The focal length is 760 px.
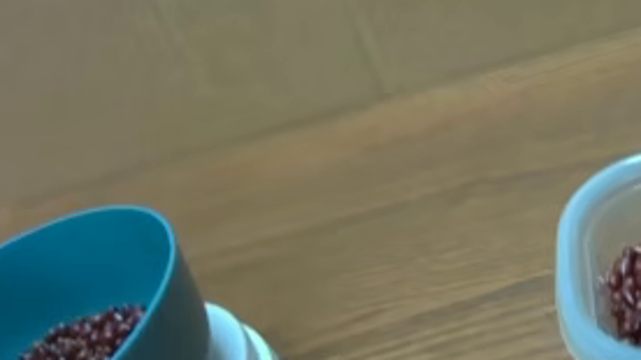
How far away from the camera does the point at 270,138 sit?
0.65 m

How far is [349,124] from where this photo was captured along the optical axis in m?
0.60

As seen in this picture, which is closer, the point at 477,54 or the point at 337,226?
the point at 337,226

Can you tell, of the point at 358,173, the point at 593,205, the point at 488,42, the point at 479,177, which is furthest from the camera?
the point at 488,42

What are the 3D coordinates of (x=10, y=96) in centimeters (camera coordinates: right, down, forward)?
(-25.5, -7.0, 70.7)

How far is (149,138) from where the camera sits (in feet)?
2.29

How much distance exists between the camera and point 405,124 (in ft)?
1.85

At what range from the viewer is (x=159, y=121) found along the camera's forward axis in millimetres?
685

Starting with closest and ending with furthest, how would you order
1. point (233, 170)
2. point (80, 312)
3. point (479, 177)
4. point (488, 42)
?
point (80, 312) < point (479, 177) < point (488, 42) < point (233, 170)

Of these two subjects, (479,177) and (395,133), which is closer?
(479,177)

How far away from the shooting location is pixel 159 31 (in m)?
0.64

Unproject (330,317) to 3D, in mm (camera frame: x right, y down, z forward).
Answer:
(7, 74, 411)

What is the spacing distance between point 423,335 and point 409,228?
0.10m

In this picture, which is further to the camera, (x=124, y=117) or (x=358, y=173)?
(x=124, y=117)

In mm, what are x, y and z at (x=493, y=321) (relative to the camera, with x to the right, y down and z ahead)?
(82, 68, 350)

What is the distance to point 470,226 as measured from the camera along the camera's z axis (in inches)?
16.57

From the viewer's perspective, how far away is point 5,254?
1.295 ft

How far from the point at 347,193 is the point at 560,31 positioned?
0.675 ft

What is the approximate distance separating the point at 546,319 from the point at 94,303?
224mm

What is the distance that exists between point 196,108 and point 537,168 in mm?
328

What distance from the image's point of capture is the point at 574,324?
0.23 meters

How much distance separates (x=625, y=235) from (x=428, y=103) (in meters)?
0.30

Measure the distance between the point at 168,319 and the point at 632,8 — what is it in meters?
0.41
